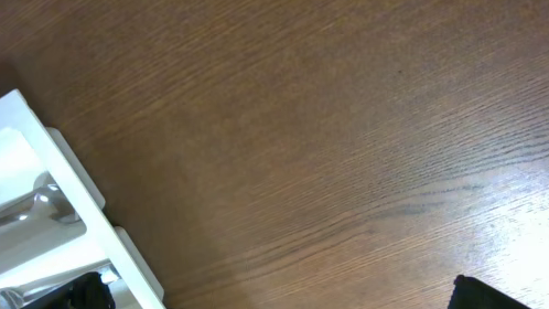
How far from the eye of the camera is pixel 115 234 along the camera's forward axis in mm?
309

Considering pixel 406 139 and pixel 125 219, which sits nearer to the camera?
pixel 406 139

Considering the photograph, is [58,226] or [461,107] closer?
[461,107]

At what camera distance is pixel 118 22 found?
11.73 inches

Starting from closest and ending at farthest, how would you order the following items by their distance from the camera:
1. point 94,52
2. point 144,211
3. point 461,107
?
point 461,107 < point 94,52 < point 144,211

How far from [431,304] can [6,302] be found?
43.6cm

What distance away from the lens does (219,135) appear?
309 mm

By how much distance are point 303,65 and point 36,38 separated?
23.5 cm

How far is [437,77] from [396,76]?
0.099 ft

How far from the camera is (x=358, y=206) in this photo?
306 mm

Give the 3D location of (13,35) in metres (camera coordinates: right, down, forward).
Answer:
(-0.230, -0.104, 0.316)

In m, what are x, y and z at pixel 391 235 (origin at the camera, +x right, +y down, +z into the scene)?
(0.102, 0.070, 0.308)

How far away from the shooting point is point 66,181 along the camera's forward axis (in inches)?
11.73

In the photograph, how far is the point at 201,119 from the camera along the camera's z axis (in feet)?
1.009

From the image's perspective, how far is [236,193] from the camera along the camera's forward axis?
1.050 feet

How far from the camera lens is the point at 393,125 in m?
0.284

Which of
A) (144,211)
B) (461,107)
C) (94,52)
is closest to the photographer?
(461,107)

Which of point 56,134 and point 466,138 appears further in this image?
point 56,134

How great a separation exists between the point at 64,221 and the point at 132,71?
16.6cm

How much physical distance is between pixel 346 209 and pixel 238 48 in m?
0.162

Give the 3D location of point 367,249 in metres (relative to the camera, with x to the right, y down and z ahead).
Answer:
(0.083, 0.085, 0.314)

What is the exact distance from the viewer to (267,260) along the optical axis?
0.333 metres

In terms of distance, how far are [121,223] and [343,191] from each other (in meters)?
0.214
